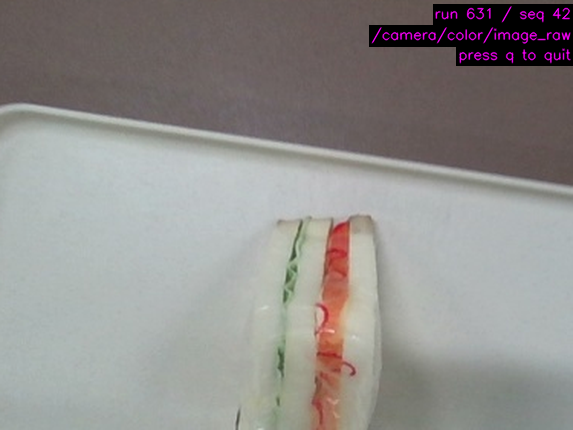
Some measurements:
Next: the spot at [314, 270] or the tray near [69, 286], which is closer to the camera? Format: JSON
{"value": "spot at [314, 270]"}
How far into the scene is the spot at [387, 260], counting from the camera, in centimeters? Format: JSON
{"value_cm": 28.1}
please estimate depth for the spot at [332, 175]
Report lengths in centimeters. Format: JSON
{"value_cm": 28.7}
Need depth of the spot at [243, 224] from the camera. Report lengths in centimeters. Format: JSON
{"value_cm": 29.0}
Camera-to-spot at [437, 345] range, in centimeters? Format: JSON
{"value_cm": 27.6}
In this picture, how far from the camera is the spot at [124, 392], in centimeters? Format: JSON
{"value_cm": 29.2}
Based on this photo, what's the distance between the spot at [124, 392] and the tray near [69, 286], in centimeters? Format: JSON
{"value_cm": 5.7}
